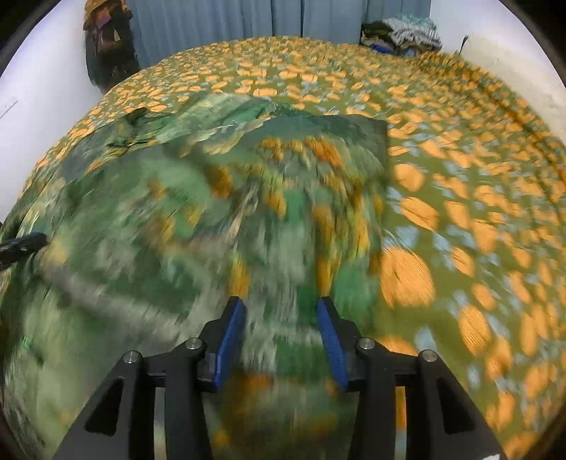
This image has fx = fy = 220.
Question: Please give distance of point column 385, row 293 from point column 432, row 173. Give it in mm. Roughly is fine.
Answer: 179

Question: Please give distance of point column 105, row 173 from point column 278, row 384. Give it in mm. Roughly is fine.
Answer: 249

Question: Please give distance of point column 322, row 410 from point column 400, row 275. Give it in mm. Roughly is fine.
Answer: 104

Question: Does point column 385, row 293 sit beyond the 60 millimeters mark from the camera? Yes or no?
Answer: Yes

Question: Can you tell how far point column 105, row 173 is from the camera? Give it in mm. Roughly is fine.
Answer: 168

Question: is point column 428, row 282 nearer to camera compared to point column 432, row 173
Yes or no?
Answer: Yes

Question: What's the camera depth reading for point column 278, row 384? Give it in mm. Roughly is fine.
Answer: 98

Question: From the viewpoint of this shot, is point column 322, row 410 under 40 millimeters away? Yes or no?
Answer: No

